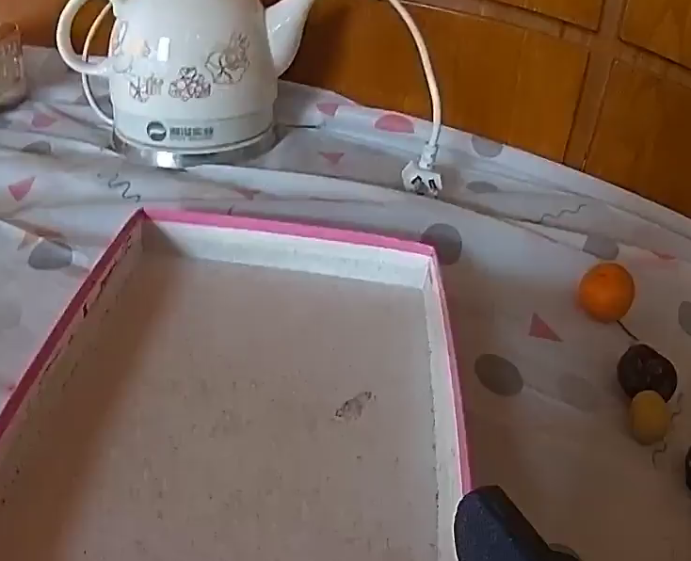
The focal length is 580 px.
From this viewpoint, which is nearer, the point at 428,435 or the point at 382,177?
the point at 428,435

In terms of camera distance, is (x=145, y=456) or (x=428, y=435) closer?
(x=145, y=456)

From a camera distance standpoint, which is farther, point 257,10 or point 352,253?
point 257,10

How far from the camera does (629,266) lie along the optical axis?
41.4 cm

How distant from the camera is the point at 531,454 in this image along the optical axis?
272 mm

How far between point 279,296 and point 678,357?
11.43 inches

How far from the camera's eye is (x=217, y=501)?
0.218 m

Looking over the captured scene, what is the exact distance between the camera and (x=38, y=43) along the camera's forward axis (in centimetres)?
63.6

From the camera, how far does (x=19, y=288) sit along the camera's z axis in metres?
0.311

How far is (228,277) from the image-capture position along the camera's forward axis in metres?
0.342

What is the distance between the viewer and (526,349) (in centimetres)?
33.8

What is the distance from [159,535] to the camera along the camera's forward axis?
20.0cm

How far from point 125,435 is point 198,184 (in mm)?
236

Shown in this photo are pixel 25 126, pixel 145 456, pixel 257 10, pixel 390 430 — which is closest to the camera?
pixel 145 456

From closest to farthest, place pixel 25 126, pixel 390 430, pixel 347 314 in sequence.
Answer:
pixel 390 430 < pixel 347 314 < pixel 25 126

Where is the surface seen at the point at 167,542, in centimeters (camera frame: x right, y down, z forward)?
(-6.5, 10.1, 19.8)

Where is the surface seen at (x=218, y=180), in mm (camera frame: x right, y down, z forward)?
(-97, -79, 441)

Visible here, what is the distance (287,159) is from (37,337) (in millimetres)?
274

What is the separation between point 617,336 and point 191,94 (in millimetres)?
363

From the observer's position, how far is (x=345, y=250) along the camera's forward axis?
1.152 ft

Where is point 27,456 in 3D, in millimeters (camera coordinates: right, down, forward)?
(-135, 76, 214)

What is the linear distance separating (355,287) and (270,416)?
4.52 inches

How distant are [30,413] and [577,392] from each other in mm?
290
